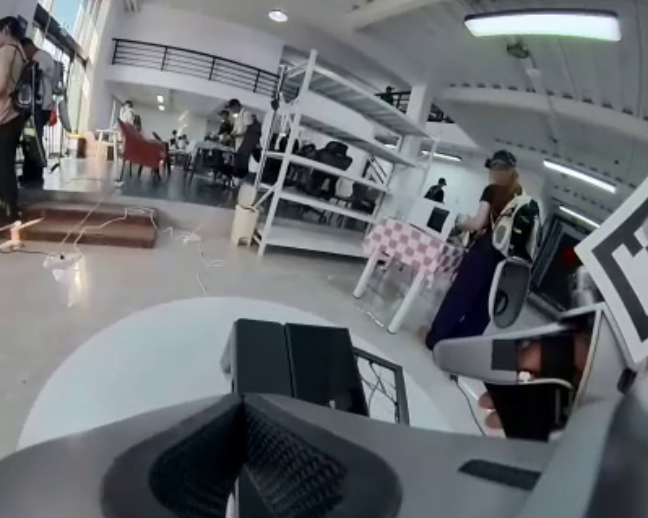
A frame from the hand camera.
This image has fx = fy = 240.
the spot at pixel (314, 379) depth	0.20 meters.
the spot at pixel (151, 265) observed depth	1.50 meters.
camera range to the spot at pixel (400, 259)	1.92 meters.
